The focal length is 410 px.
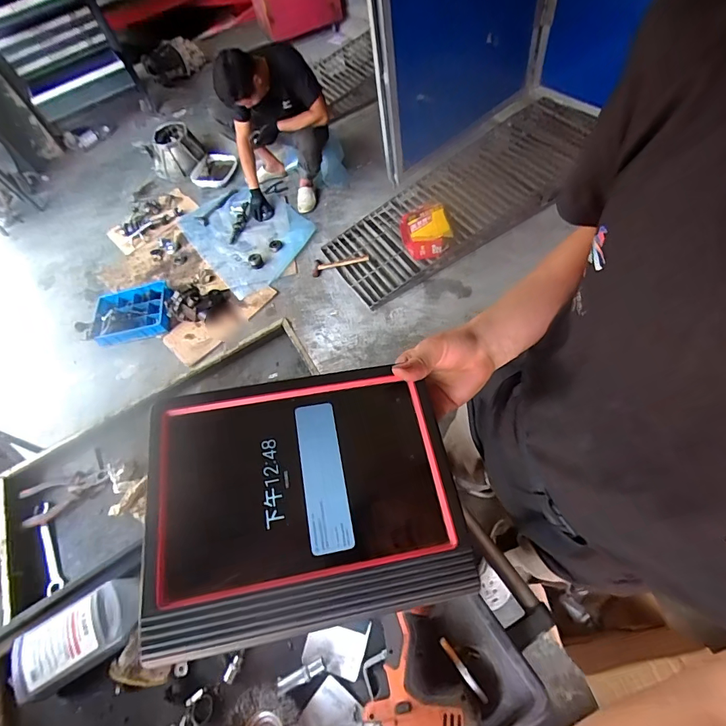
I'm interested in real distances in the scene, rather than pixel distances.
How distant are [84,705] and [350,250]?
4.976 feet

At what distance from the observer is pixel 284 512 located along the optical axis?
34.8cm

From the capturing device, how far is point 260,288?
1680 mm

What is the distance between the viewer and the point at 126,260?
174.5 centimetres

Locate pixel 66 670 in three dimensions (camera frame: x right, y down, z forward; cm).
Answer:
(-34.0, 35.3, 47.1)

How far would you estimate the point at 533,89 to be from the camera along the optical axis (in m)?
1.420

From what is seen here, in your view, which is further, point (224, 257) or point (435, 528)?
point (224, 257)

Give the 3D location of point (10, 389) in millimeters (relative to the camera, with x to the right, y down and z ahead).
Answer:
(-1442, 109, 1680)

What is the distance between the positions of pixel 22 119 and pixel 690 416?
2.042 metres

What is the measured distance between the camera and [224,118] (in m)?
1.480

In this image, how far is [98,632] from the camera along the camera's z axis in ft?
1.607

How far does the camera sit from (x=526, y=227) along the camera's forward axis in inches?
63.23

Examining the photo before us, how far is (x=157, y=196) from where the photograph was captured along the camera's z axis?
1688mm

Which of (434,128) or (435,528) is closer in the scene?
(435,528)

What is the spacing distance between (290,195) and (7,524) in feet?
4.406

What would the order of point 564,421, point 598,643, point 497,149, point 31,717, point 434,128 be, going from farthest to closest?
point 497,149 → point 434,128 → point 598,643 → point 31,717 → point 564,421

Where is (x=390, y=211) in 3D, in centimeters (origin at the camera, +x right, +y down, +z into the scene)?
(11.2, -60.8, 164.2)

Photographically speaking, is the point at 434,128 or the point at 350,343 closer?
the point at 434,128

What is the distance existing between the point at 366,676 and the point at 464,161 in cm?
161.8

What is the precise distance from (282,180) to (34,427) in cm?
142.2

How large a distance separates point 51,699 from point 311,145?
1.563m

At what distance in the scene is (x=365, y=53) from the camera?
140.1cm

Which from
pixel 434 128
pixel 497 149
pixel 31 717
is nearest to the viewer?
pixel 31 717
